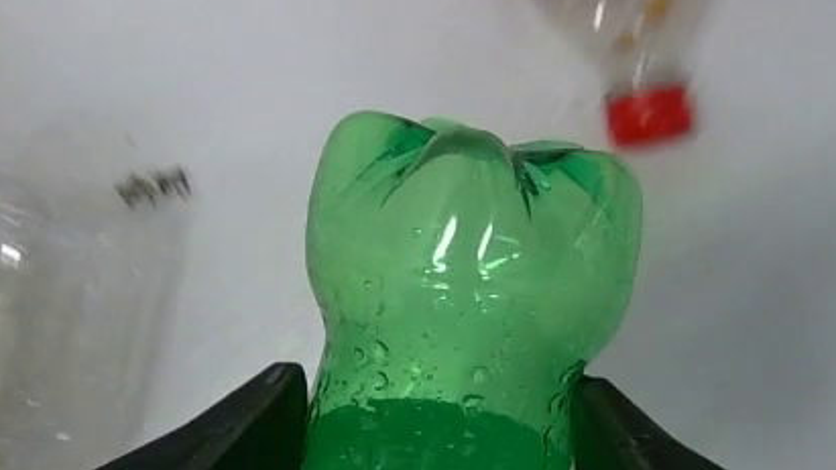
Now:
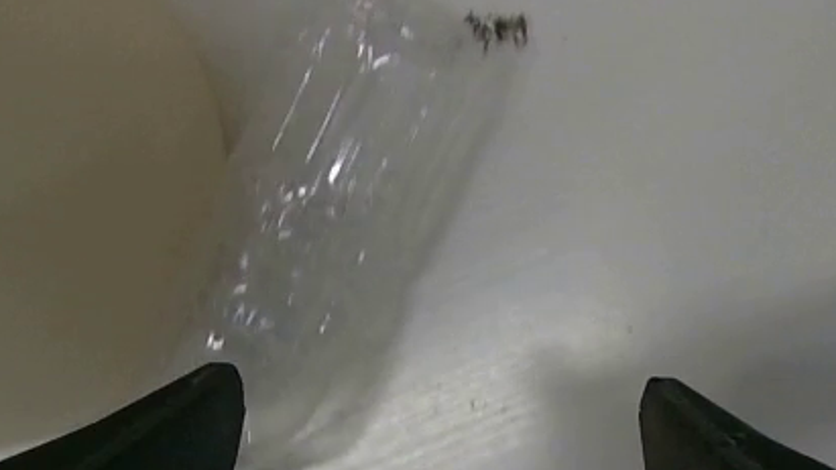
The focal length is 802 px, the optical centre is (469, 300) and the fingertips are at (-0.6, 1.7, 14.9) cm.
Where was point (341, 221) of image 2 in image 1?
[40, 407]
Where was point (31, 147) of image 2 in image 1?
out of view
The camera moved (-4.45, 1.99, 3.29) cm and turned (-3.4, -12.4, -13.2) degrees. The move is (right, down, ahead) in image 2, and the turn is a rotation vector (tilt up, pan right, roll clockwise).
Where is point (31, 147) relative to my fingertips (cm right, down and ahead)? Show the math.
In image 1: out of view, so can't triangulate
Depth ≈ 20.9 cm
Right of the camera ≈ -11.6 cm
Down from the camera ≈ -4.0 cm
From the fingertips = (right, down, depth) - fingertips = (-11.6, -4.0, 20.9) - (-0.6, 1.7, 14.9) = (-11.0, -5.7, 6.0) cm
Between the fingers? no
